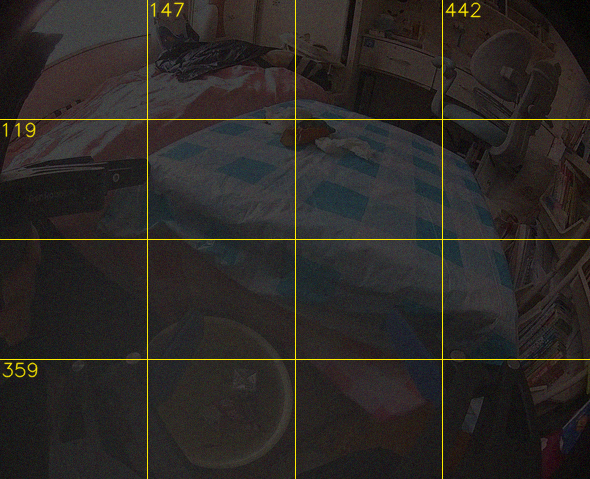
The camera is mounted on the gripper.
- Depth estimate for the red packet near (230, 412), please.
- 36.9 centimetres
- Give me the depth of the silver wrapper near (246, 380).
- 34.1 centimetres
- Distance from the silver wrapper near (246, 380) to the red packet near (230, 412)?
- 12.8 centimetres
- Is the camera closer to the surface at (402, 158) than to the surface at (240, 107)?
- Yes
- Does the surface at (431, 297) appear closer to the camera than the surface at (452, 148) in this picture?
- Yes
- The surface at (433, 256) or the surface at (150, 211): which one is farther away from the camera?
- The surface at (150, 211)
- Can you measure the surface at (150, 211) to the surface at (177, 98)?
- 27.1 centimetres
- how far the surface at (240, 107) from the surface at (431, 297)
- 49.6 centimetres
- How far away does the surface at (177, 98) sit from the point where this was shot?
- 34.0 centimetres
